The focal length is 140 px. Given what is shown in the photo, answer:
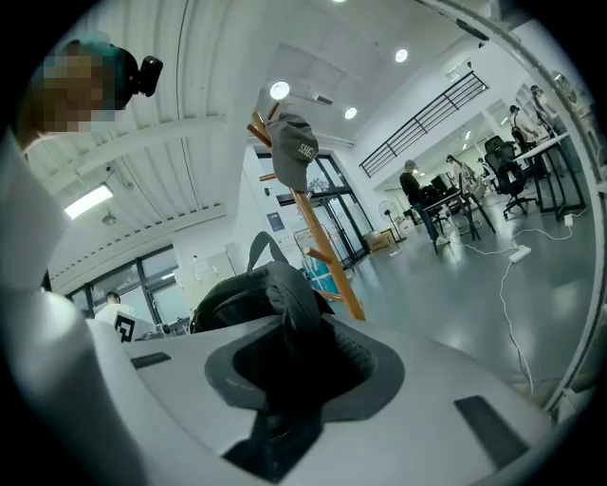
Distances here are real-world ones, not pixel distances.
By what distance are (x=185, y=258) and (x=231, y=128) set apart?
2352 mm

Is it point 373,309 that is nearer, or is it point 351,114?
point 373,309

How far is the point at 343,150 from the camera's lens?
5.751m

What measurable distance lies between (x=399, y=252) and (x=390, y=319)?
95.82 inches

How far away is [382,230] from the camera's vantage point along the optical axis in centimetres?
485.1

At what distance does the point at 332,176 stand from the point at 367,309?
509.0 cm

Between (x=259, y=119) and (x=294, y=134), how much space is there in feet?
0.760

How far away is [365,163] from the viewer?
5.613 metres

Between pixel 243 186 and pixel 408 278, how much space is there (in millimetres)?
3826

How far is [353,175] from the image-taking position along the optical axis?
17.886 feet

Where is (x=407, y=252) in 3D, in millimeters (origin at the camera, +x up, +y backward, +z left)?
(-193, -2822, -2268)

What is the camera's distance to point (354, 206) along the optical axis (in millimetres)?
5306

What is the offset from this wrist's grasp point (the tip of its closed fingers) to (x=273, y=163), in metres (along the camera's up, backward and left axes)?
(0.253, -0.218, 0.073)

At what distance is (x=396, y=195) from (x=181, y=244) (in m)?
7.871

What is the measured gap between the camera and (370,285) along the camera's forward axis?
91.88 inches

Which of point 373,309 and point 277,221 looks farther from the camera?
point 277,221

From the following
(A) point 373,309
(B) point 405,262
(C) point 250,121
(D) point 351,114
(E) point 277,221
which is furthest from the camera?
(D) point 351,114

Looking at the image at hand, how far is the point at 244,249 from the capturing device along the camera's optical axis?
252.4cm

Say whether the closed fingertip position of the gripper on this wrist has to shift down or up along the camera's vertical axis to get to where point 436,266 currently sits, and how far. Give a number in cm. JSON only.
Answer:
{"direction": "down", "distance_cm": 25.4}

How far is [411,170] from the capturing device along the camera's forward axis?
2.135m

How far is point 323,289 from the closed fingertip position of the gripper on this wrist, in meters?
2.441

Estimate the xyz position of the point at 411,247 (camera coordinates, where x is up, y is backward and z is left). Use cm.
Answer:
(-7.2, -304.4, -256.3)

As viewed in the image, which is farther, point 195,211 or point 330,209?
point 330,209

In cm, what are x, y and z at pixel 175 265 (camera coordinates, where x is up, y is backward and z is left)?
(-39.7, -215.6, 245.8)

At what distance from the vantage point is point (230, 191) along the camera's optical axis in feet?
7.308

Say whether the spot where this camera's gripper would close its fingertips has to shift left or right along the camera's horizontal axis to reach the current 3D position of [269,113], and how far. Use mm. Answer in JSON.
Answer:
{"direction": "left", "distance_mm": 115}

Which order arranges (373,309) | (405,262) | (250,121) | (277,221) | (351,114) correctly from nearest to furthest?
(250,121)
(373,309)
(405,262)
(277,221)
(351,114)
